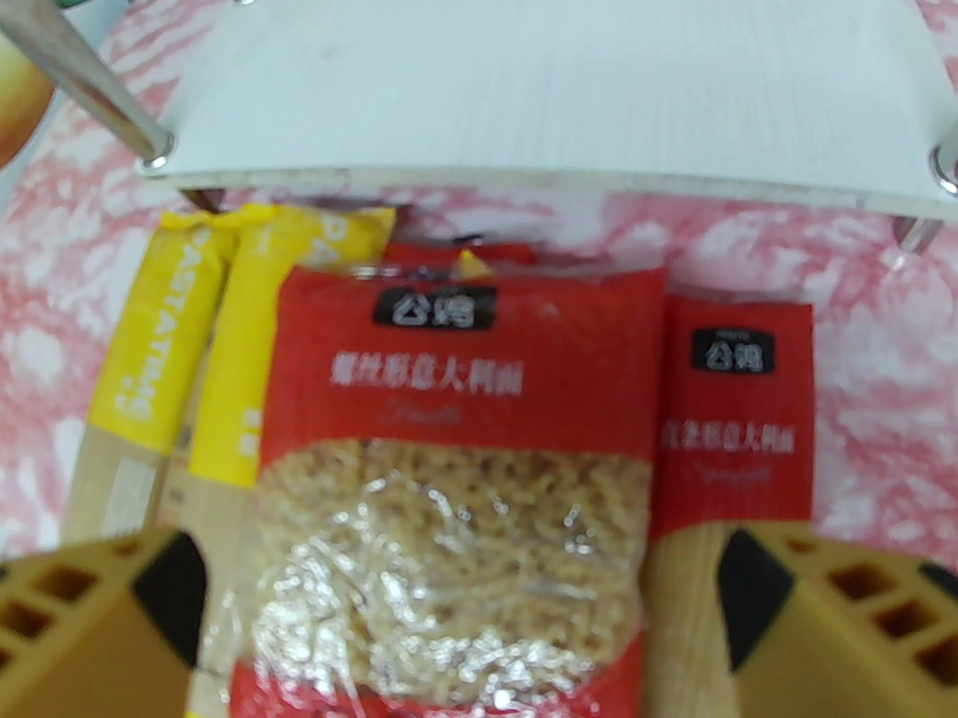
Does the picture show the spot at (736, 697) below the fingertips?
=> yes
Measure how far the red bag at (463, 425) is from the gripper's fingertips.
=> 5.0 inches
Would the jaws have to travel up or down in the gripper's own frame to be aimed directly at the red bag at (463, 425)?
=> down
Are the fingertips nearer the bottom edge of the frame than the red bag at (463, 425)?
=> yes
